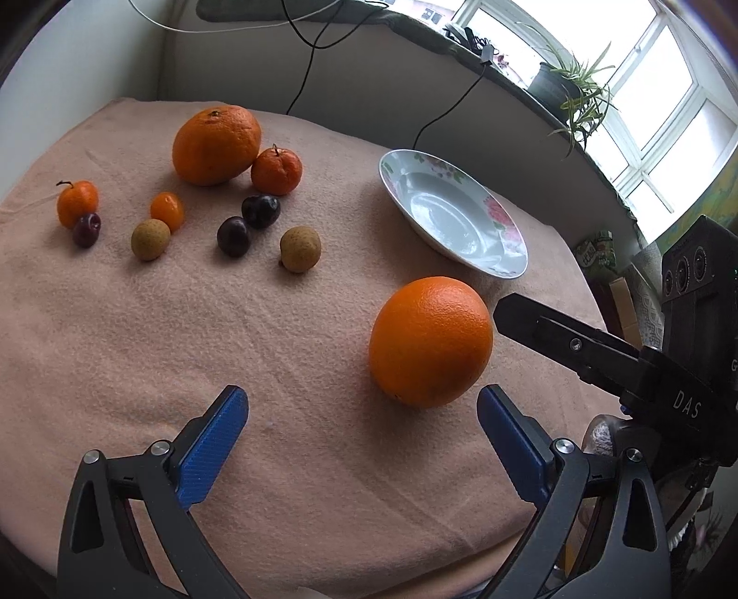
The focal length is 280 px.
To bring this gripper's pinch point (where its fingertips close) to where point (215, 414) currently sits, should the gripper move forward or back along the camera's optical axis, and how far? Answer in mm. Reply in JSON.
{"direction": "back", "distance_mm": 46}

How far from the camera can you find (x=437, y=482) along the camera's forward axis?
0.13 metres

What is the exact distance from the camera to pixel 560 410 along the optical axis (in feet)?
0.68

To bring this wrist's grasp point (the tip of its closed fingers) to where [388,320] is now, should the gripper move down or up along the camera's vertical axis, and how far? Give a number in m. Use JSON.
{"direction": "up", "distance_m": 0.028}

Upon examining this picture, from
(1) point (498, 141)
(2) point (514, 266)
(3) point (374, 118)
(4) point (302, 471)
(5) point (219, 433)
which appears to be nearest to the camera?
(5) point (219, 433)

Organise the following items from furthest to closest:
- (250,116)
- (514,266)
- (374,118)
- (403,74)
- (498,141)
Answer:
(498,141) > (374,118) > (403,74) > (514,266) > (250,116)

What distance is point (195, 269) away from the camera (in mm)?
147

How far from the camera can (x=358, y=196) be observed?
242mm

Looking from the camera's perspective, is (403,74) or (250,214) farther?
(403,74)

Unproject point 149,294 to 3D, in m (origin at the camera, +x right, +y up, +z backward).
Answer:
(-0.119, 0.007, -0.125)

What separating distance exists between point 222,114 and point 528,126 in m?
0.56

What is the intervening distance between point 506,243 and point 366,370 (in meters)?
0.22

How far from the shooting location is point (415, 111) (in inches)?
15.84

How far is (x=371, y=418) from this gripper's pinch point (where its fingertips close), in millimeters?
28

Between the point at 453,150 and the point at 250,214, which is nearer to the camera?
the point at 250,214

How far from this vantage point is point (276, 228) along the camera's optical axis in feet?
0.62

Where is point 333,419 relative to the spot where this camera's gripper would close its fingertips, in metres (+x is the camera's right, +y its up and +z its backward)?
(-0.015, -0.022, -0.004)

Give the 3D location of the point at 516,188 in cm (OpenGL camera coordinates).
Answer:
(35.7, 27.8, -55.7)

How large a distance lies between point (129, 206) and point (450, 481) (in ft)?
0.92

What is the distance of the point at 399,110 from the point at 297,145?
0.850ft

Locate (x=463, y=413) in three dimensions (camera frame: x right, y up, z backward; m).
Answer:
(0.064, -0.068, -0.166)

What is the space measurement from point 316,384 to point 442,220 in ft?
0.69

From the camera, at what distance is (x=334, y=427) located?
13.2 centimetres

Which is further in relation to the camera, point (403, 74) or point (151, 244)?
point (403, 74)

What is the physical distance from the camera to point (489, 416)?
0.10m

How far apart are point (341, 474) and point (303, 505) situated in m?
0.03

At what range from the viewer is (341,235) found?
211 mm
